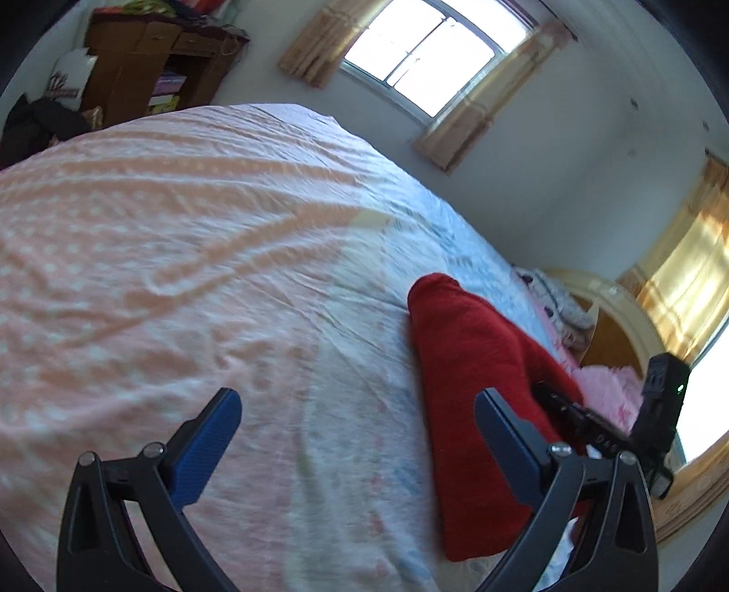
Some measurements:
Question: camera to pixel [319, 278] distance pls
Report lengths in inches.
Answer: About 10.2 inches from the camera.

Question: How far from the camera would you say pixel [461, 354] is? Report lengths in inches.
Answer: Roughly 9.0 inches from the viewpoint.

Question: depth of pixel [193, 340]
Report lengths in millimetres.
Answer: Maybe 143 millimetres.

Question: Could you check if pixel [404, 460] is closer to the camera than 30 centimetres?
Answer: yes

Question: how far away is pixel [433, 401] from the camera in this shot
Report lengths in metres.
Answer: I'd say 0.225 metres.

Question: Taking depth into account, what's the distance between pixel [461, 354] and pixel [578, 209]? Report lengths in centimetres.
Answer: About 241.5 centimetres, straight-line.

